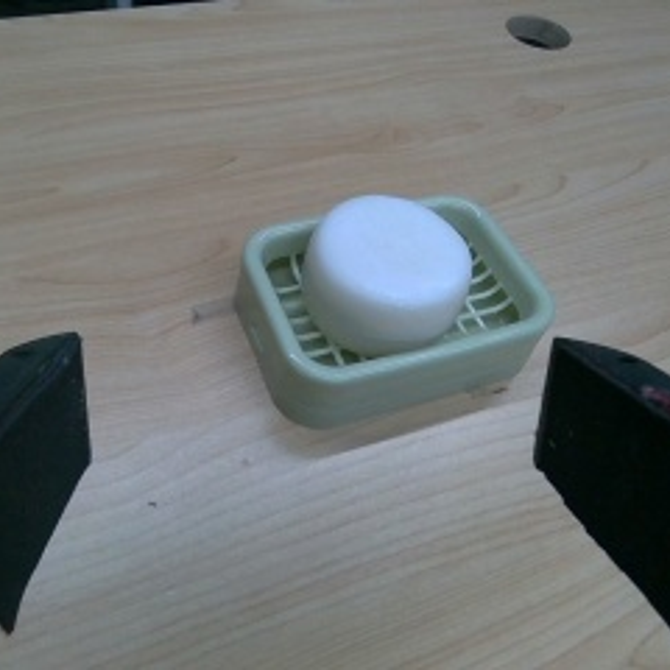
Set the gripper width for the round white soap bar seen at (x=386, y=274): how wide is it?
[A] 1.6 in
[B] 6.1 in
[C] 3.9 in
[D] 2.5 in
[D]
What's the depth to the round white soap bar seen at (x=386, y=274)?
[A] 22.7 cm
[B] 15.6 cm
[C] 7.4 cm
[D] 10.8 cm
[A]
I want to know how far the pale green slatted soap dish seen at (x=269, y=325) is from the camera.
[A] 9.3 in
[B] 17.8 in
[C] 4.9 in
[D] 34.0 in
[A]
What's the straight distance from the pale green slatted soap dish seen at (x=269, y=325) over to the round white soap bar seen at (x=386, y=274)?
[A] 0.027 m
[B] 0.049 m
[B]
